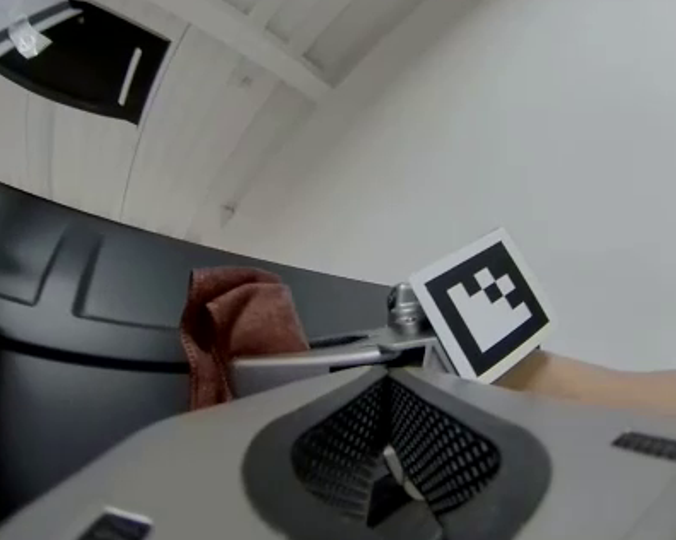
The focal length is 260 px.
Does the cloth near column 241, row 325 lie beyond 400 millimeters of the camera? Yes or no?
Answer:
No.
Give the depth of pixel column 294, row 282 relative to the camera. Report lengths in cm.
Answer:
32.2
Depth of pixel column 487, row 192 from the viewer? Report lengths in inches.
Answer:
19.6
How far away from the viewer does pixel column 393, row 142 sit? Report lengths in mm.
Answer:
717
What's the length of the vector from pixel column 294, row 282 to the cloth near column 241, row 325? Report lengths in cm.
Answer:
17.2
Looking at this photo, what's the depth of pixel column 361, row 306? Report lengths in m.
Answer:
0.376
